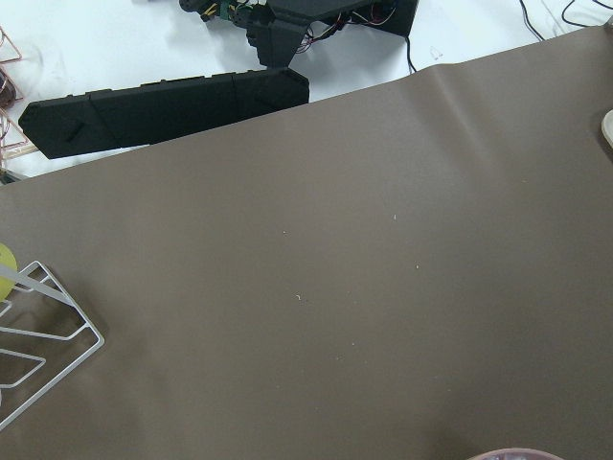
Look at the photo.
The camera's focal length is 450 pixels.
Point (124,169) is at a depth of 0.589 meters.
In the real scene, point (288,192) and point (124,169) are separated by 0.220 meters, point to point.
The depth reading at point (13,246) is 0.546 meters.
